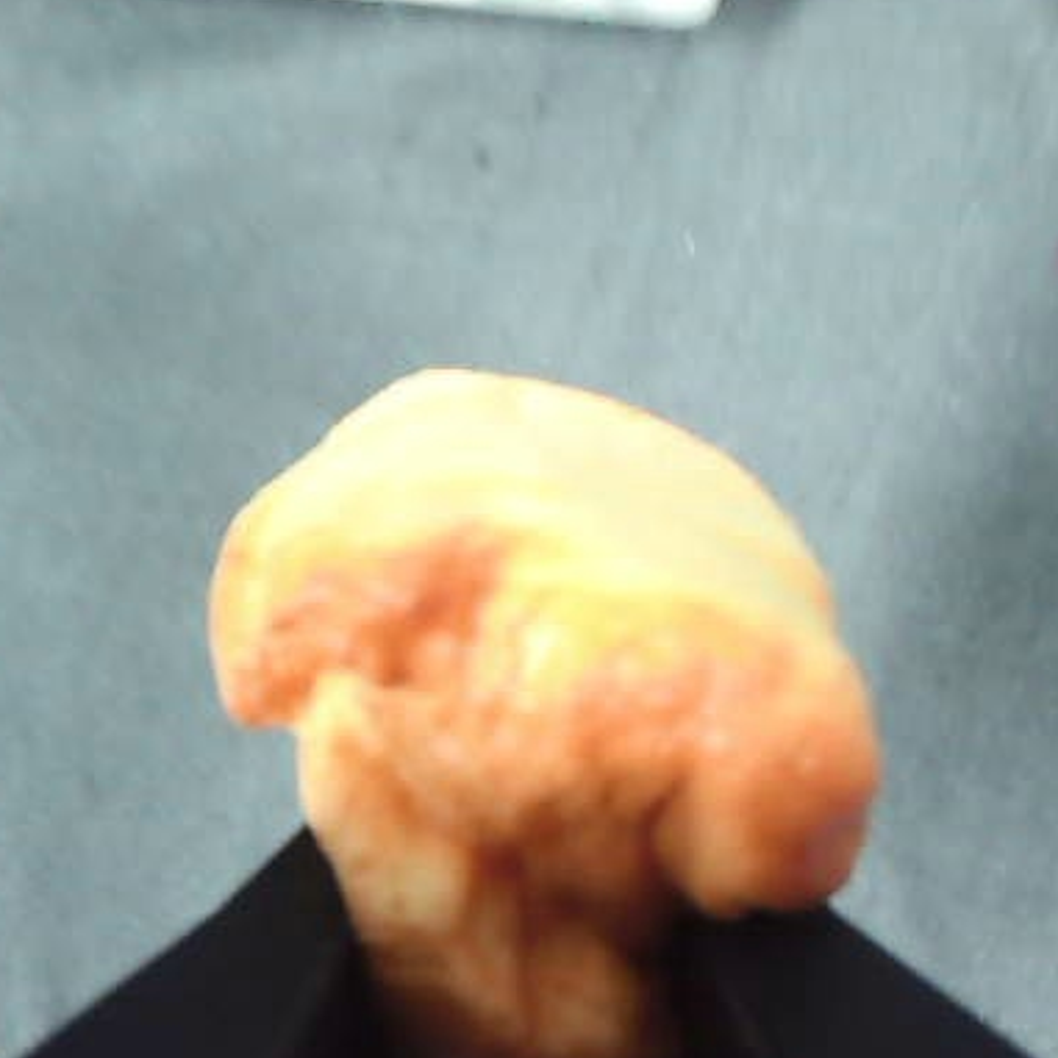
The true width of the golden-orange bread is 4.1 cm.
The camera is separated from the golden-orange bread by 7.9 cm.
